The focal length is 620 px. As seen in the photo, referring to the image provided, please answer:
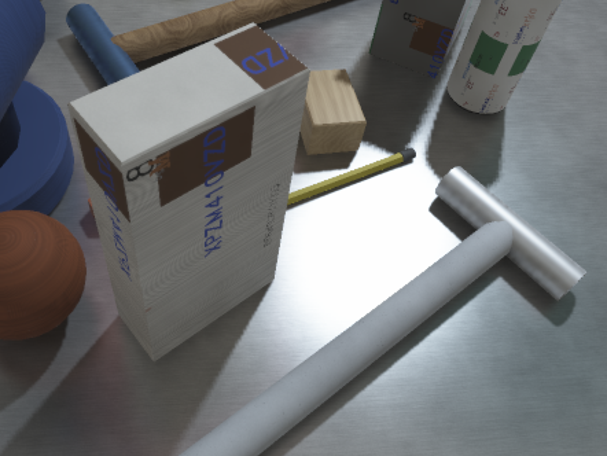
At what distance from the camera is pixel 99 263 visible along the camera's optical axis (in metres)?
0.395

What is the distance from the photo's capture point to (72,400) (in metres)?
0.343

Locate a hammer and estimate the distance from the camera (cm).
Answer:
[213,21], 51.7 cm

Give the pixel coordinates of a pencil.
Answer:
(350,176)

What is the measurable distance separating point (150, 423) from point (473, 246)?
228 mm

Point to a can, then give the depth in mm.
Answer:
(511,21), 444 mm

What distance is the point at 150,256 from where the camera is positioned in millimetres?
275

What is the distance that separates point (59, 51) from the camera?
1.652ft

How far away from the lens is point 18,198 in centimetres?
37.5

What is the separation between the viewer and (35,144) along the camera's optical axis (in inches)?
15.71

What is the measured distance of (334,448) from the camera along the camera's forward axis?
13.70 inches

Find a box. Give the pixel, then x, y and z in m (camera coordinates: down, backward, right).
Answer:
(192, 180), at (-0.020, -0.257, -0.047)

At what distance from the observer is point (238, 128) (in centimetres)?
25.3

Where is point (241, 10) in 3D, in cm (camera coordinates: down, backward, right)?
(-19.0, -52.7, -5.5)

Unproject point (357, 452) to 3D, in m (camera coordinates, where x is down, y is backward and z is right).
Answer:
(0.124, -0.348, 0.030)

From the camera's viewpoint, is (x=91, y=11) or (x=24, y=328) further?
(x=91, y=11)

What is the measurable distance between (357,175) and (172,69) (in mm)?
229

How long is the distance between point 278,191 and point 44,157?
175 mm
